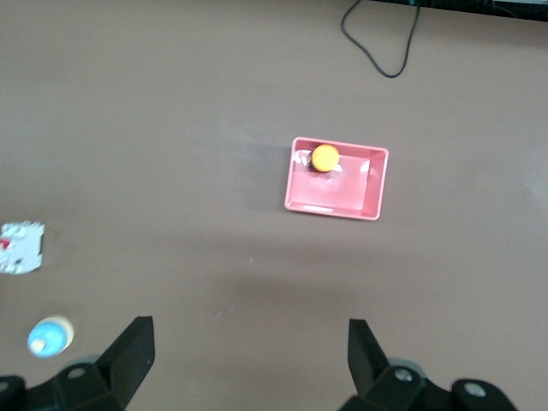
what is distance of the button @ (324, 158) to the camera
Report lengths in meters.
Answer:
0.49 m or so.
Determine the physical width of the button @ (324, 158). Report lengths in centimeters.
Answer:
My estimate is 4 cm.
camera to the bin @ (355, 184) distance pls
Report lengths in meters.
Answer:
Maybe 0.57 m.
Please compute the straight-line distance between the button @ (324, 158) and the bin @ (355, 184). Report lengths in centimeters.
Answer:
Looks like 11 cm.
